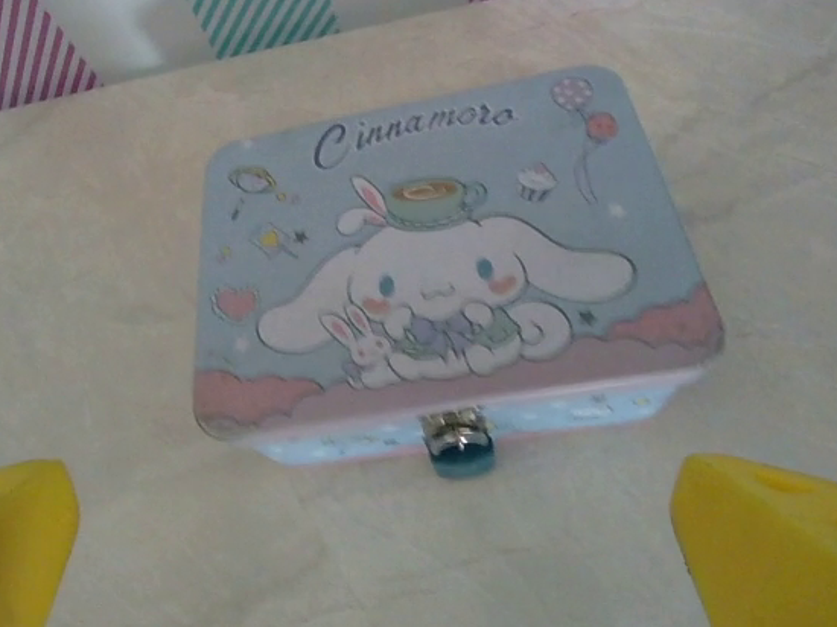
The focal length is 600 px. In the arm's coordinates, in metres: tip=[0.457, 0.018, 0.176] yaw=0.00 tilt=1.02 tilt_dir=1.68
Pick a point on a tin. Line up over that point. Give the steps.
Tin: pixel (340, 201)
Spot straight below the gripper: (445, 572)
Offset right in the picture ≈ -0.026 m
Offset up in the picture ≈ 0.124 m
Picture right, in the arm's axes = (cos(yaw), sin(yaw)) = (cos(0.00), sin(0.00)) = (1.000, 0.000)
Picture up, in the arm's axes = (-sin(yaw), cos(yaw)) = (0.000, 1.000)
Move = offset right · picture right + offset up · picture up = -0.026 · (1.000, 0.000) + 0.124 · (0.000, 1.000) = (-0.026, 0.124) m
Target = tip + move = (0.457, 0.018) + (-0.026, 0.124) = (0.431, 0.142) m
Distance to move = √((-0.026)² + 0.124²) = 0.127 m
Lined up before moving (within 0.02 m)? 0.127 ≥ 0.02, so no
